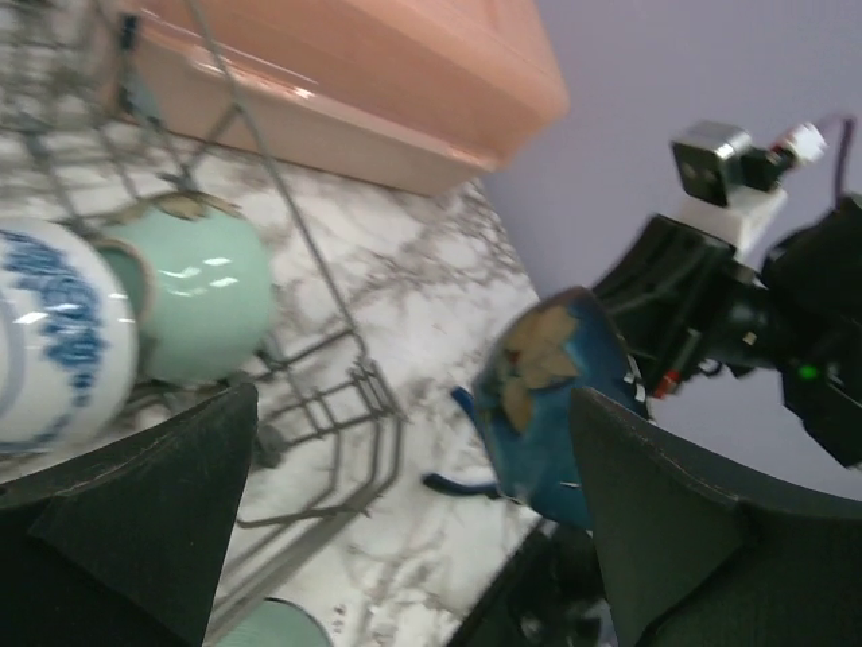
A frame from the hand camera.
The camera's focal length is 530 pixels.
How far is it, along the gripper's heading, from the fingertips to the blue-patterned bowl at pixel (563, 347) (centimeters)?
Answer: Approx. 6.1 centimeters
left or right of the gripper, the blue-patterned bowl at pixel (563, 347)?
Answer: Right
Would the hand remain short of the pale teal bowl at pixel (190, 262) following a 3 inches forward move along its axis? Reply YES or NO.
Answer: YES
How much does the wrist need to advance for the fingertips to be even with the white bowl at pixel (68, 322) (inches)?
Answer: Approx. 2.7 inches
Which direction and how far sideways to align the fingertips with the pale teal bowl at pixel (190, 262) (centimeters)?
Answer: Left 12.4 centimeters
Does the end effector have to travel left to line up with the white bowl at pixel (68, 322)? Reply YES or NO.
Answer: YES
